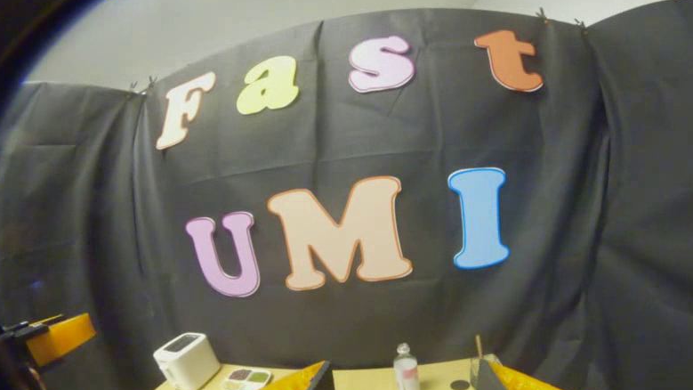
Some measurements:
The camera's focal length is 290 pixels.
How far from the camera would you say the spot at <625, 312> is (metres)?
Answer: 0.408 metres
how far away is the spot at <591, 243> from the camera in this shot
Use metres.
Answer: 0.577 metres
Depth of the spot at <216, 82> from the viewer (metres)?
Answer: 0.801 metres
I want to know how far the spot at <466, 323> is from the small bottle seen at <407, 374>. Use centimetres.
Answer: 25.6 centimetres
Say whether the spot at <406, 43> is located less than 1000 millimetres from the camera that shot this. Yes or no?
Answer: yes
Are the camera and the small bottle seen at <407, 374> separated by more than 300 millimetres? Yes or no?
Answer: yes
